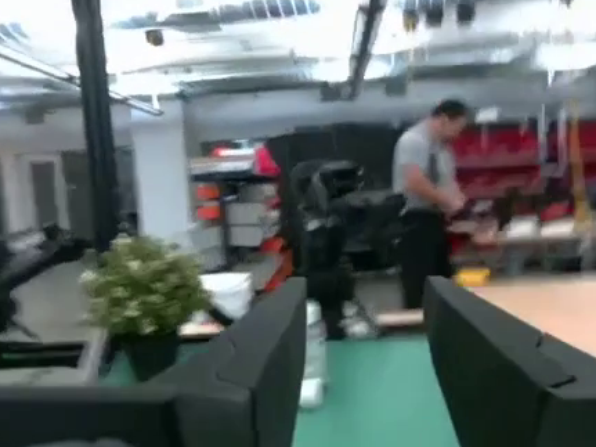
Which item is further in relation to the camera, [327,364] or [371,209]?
[327,364]

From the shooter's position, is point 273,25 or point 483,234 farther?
point 273,25

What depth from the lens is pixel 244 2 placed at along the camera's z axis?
349.2cm

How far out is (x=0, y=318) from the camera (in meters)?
0.791

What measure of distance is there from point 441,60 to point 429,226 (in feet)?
7.673

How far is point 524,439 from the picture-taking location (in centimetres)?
6.2

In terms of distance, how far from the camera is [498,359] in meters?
0.068

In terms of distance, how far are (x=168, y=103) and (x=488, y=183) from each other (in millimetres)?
3248

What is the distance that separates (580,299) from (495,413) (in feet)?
1.460

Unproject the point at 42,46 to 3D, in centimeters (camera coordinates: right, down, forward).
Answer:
(-209.6, -145.4, 371.6)

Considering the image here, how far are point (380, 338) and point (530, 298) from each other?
342 mm

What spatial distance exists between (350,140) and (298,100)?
0.921m

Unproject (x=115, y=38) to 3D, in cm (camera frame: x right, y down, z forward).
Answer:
(-153.4, -156.2, 379.2)

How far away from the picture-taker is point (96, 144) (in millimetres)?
731

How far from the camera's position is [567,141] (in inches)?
162.47

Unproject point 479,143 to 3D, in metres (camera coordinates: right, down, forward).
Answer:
(1.745, -0.771, 4.180)

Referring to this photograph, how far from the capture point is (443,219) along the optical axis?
2.479m

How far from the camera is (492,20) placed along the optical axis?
372.5 centimetres

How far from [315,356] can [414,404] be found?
13.5 cm

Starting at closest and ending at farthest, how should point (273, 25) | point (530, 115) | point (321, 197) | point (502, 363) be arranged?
point (502, 363) < point (321, 197) < point (273, 25) < point (530, 115)

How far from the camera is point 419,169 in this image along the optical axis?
2354 millimetres

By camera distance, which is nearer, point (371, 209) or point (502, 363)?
point (502, 363)

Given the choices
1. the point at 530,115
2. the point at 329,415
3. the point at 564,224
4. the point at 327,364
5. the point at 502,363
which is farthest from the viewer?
the point at 530,115
